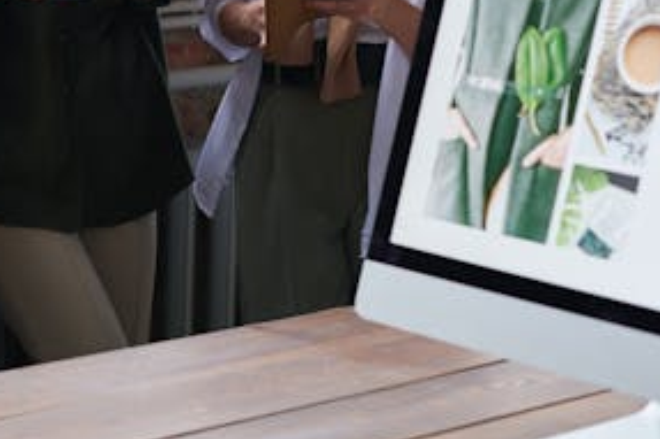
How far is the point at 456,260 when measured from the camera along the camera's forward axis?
2019 millimetres

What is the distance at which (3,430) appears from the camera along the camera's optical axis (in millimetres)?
1955

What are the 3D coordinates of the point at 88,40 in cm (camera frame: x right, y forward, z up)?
(-33, 284, 25)

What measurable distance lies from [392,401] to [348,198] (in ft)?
2.92

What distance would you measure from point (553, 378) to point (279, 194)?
86 cm

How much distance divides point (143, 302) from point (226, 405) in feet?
3.04

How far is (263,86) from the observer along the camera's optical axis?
3002 millimetres

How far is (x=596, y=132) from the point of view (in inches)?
76.4

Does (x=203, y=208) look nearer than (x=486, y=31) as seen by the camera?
No

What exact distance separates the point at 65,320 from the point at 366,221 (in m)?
0.46

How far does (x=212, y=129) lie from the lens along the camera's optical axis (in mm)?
3084

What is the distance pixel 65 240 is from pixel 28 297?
0.09 meters

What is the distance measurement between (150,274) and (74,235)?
0.18m

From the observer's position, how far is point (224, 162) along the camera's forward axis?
3037 mm

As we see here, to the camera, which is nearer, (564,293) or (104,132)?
(564,293)

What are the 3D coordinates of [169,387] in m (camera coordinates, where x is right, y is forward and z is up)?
(-0.16, 2.11, -0.17)

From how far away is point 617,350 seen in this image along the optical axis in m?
1.92

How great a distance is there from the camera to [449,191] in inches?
79.7

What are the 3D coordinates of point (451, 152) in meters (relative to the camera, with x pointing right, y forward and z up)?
(0.12, 2.02, 0.06)

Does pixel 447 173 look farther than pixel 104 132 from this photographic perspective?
No

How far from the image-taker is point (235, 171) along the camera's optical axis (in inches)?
119
